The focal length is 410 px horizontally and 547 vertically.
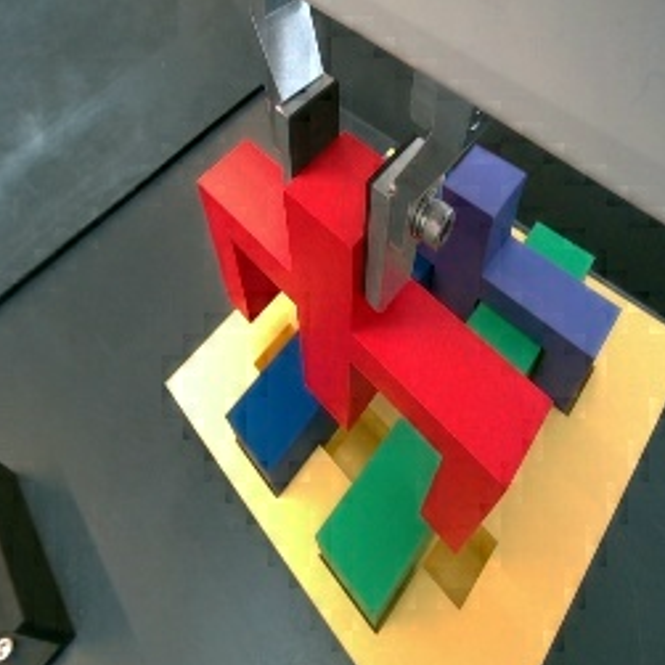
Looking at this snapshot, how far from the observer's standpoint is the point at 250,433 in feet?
0.715

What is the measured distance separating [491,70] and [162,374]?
322mm

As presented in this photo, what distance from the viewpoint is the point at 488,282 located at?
0.228 metres

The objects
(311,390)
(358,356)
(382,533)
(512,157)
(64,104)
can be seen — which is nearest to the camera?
(358,356)

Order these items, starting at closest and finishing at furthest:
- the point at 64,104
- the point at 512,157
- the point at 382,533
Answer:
the point at 382,533, the point at 512,157, the point at 64,104

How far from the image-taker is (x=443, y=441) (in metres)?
0.142

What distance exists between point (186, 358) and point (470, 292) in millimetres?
228

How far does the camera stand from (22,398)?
342mm

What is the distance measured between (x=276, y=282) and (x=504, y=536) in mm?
149

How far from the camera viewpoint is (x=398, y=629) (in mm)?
196

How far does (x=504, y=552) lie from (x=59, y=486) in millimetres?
307

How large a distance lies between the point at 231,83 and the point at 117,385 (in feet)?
0.984

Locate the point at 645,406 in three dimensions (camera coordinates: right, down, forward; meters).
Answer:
(0.174, 0.031, 0.232)

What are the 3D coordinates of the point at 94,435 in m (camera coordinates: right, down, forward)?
(-0.188, 0.061, 0.320)

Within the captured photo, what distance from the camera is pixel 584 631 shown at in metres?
0.235

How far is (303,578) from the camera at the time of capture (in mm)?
210

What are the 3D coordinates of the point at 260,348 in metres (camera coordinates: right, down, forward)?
(-0.048, 0.008, 0.275)

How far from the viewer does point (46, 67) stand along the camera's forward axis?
409 millimetres

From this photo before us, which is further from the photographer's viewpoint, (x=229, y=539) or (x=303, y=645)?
(x=229, y=539)

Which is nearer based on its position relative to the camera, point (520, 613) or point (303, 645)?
point (520, 613)

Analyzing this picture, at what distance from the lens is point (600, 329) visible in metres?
0.208

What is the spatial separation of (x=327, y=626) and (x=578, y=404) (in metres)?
0.177

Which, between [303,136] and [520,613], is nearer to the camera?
[303,136]
